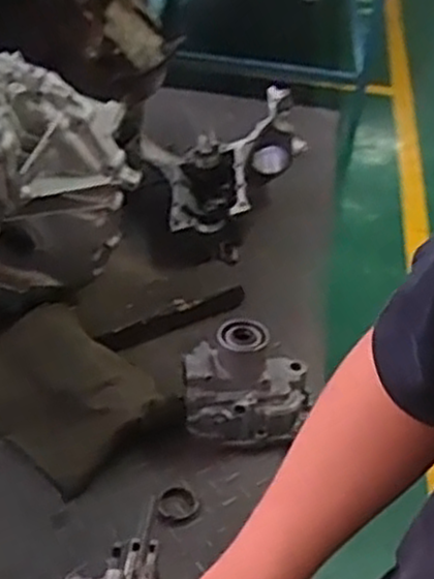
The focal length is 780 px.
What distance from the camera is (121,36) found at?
1459mm

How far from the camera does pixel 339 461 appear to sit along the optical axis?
0.471 metres

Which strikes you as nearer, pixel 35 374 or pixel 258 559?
pixel 258 559

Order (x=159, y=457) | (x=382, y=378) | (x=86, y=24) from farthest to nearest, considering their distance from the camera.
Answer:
(x=86, y=24) → (x=159, y=457) → (x=382, y=378)

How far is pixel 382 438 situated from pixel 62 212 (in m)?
0.709

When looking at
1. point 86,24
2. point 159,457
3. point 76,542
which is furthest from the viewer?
point 86,24

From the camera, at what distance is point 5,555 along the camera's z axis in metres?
0.860

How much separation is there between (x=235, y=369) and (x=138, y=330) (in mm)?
236

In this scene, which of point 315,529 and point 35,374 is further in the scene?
point 35,374

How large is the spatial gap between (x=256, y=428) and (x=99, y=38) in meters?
0.766

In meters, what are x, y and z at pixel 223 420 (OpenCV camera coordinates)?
(0.009, 0.170, 0.991)

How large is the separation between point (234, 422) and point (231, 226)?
43.5 centimetres

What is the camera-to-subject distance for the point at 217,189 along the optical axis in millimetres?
1373

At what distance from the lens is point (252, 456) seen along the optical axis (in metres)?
0.991

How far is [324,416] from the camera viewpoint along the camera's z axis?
0.488 metres

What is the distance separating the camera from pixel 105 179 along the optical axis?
107.6cm

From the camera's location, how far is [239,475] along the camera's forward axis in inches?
38.17

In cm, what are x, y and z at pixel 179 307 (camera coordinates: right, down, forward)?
(-5.7, 3.0, 119.7)

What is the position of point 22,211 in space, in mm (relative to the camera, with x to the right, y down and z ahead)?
(-248, -96, 1020)

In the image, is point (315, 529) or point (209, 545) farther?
point (209, 545)

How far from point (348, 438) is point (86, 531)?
20.03 inches

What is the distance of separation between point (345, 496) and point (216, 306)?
0.767 meters

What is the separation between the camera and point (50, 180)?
100.9cm
